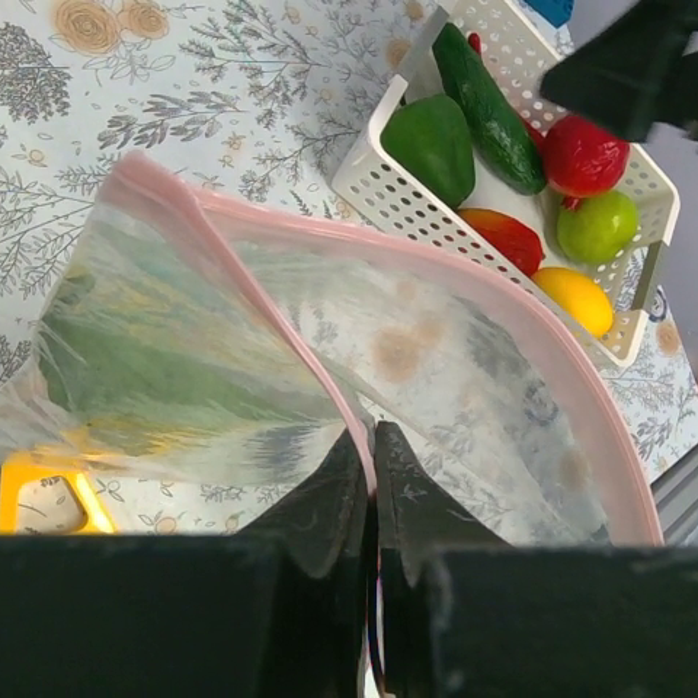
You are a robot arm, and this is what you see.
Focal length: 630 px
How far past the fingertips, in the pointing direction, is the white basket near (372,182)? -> That'd be 309 mm.
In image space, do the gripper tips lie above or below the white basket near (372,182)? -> In the picture, the gripper tips are below the white basket near (372,182).
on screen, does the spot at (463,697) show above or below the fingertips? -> The spot at (463,697) appears below the fingertips in the picture.
